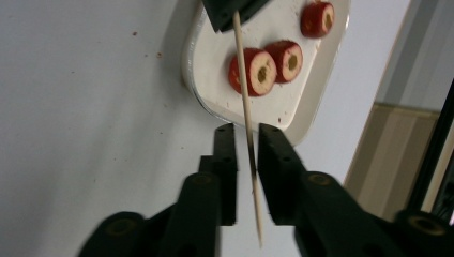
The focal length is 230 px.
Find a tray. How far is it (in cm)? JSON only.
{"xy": [284, 109], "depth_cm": 20.8}
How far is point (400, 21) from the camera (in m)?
0.416
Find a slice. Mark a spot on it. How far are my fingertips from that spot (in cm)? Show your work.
Where the fingertips would meet: at (245, 141), depth ≈ 11.2 cm
Slice: at (284, 50), depth ≈ 15.5 cm
Ahead = object depth - fingertip depth = 15.5 - 11.2 = 4.3 cm
Right of the fingertips ≈ 3.0 cm
Down from the fingertips ≈ -5.8 cm
Straight-line distance = sqrt(ahead^2 + right^2 + down^2) = sqrt(4.3^2 + 3.0^2 + (-5.8)^2) = 7.8 cm
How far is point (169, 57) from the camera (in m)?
0.123
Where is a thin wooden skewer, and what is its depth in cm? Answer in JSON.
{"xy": [237, 24], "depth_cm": 9.0}
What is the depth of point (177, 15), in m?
0.120
